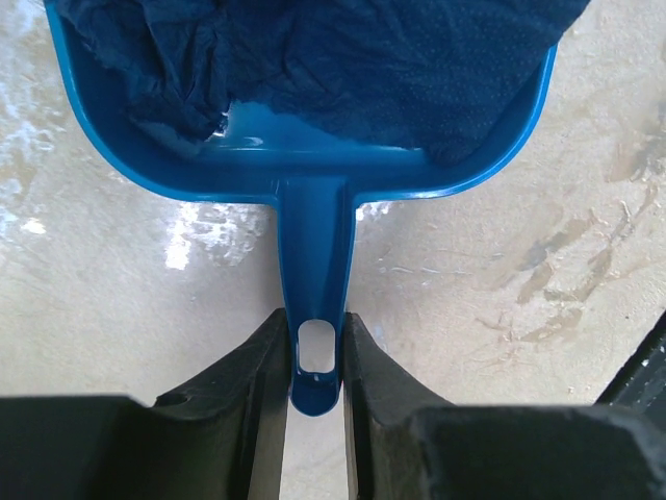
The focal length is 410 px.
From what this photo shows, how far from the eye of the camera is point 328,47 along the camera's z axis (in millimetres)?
97

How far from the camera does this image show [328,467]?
0.642 feet

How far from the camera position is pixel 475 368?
0.176 metres

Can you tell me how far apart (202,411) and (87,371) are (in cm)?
12.2

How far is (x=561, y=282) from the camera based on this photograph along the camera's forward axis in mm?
160

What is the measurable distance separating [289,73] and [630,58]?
0.346 ft

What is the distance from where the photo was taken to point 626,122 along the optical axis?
5.23 inches

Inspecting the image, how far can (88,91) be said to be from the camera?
95mm

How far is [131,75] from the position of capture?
99 mm

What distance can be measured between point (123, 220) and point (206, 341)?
5.4 cm

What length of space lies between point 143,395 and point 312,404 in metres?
0.074

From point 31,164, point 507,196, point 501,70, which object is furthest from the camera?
point 507,196

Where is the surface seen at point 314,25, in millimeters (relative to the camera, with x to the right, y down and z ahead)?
(-6, -53, 94)

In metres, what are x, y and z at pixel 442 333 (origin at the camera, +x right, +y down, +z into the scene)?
(0.042, 0.033, 0.165)

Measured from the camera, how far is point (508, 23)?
8.8 cm

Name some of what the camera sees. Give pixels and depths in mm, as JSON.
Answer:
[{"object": "blue dustpan", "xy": [313, 156], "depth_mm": 119}]

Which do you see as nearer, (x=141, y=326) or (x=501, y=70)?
(x=501, y=70)

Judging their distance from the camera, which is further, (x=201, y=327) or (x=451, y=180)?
(x=201, y=327)
